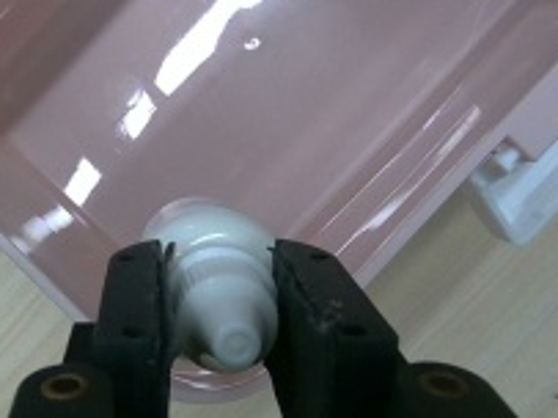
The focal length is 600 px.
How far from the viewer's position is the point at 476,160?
0.14 m

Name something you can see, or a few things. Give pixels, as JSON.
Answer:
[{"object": "small white bottle", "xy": [224, 312]}]

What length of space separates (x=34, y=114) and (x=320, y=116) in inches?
4.88

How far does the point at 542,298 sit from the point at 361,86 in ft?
0.39

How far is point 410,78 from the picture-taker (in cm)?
27.1

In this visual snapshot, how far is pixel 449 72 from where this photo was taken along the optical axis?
0.896 ft

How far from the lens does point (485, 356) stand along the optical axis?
26.8 cm

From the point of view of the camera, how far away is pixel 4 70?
24.8 cm

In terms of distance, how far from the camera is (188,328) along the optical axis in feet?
0.31

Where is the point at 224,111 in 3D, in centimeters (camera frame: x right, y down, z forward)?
(-2.5, -4.2, 26.0)

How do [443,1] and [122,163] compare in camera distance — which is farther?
[443,1]

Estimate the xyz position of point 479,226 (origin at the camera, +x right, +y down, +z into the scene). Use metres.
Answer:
(0.083, 0.008, 0.271)

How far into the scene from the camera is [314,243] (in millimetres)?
261

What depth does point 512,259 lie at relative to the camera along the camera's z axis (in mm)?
272

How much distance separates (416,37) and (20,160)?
177mm

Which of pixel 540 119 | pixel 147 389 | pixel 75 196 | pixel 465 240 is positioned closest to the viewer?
pixel 147 389

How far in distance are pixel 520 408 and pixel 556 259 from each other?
0.07 metres
